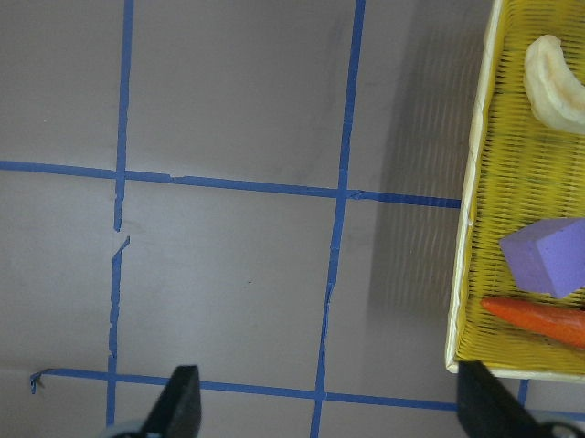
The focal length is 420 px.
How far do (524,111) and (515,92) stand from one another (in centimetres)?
2.2

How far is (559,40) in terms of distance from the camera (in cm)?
41.0

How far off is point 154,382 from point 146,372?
0.58 inches

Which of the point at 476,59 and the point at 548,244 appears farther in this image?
the point at 476,59

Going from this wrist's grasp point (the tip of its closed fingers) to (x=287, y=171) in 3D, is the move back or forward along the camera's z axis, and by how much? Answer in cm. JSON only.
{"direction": "forward", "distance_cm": 29.8}

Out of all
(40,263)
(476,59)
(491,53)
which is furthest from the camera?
(40,263)

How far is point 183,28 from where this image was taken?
17.41 inches

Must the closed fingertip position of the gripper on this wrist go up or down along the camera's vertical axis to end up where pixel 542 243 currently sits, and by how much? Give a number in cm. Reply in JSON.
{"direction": "up", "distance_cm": 3.7}

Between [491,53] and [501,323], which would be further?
[501,323]

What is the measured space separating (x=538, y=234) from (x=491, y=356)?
0.130m

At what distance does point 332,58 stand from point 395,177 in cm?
14.2

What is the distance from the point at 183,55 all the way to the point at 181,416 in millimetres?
406

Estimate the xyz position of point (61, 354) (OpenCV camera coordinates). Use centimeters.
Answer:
(-26.8, 15.5, 48.9)

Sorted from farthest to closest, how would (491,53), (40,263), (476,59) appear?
1. (40,263)
2. (476,59)
3. (491,53)

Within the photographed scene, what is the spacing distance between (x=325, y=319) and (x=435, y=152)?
8.64 inches

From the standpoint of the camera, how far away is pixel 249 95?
1.475 feet

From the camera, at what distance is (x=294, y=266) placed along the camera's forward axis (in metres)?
0.472

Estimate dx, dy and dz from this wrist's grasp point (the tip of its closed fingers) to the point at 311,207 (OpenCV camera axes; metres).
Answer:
(0.007, -0.072, 0.303)

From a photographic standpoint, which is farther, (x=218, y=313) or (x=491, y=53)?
(x=218, y=313)

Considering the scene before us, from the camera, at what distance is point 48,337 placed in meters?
0.487

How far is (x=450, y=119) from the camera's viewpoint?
450 mm

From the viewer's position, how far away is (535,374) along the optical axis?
1.330 feet

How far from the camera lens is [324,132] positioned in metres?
0.453

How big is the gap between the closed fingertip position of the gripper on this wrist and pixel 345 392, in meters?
0.361

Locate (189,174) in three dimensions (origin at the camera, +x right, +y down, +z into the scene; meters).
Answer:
(-0.113, -0.050, 0.461)

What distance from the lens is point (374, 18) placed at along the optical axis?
43.8cm

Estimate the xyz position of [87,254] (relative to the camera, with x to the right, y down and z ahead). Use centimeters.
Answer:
(-23.1, 3.8, 47.4)
